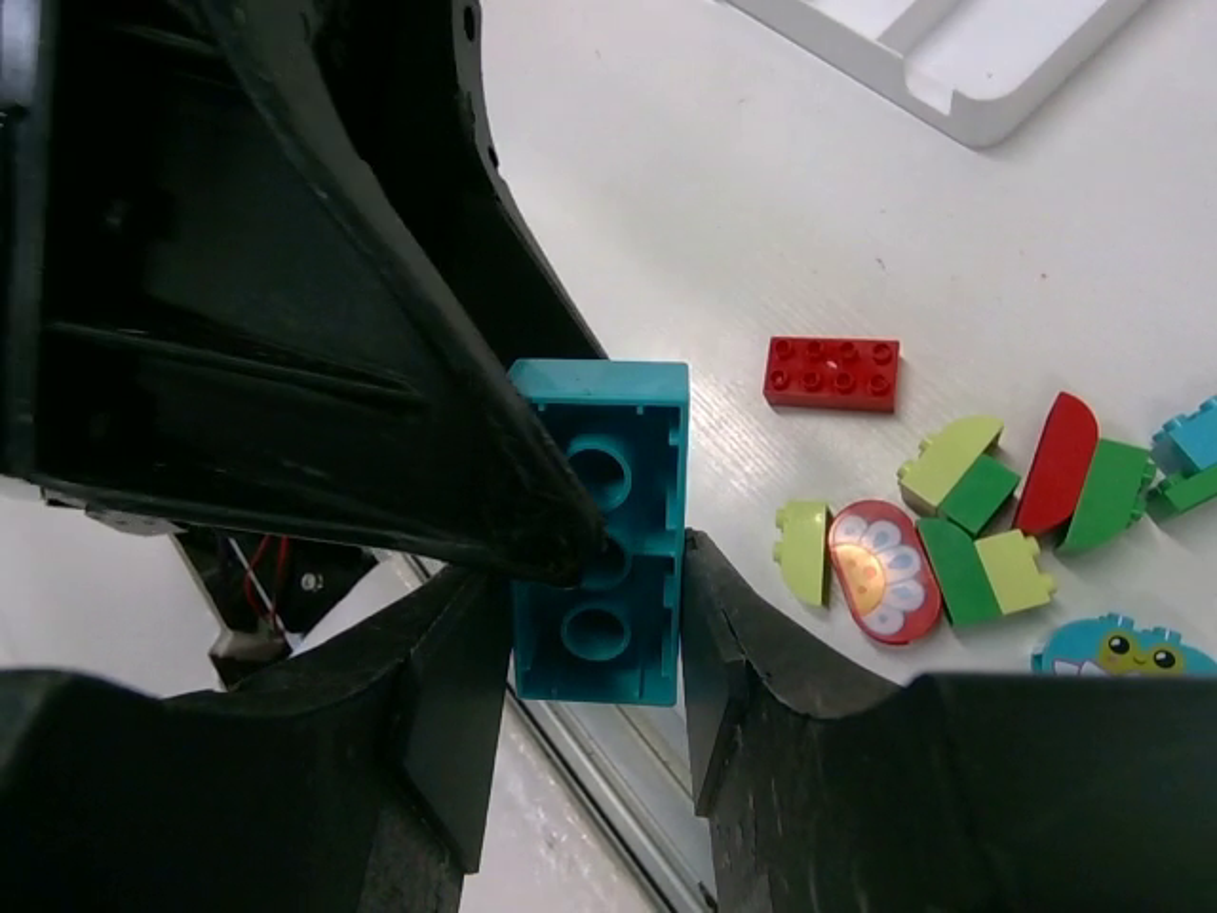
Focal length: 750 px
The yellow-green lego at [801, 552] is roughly 0.9 in across.
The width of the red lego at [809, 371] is 1.3 in.
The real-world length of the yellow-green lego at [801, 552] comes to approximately 1.7 in.
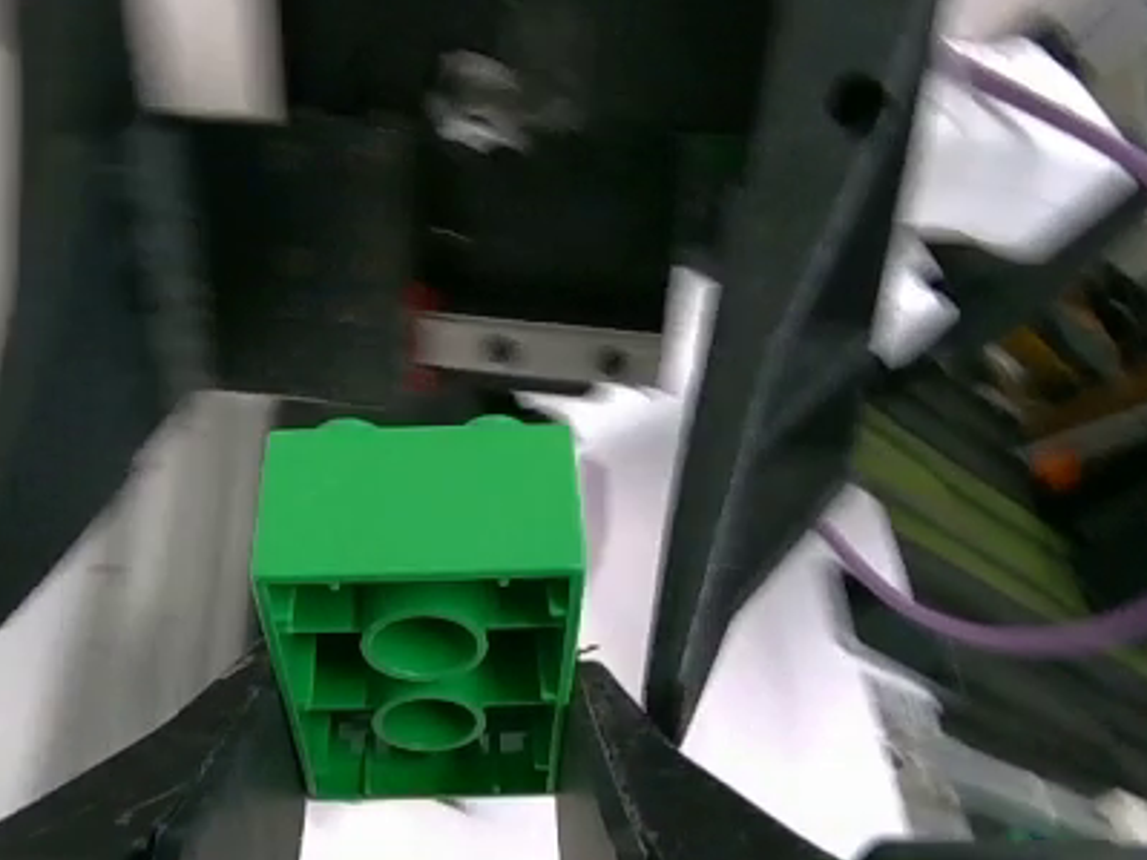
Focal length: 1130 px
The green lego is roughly 1.2 in across.
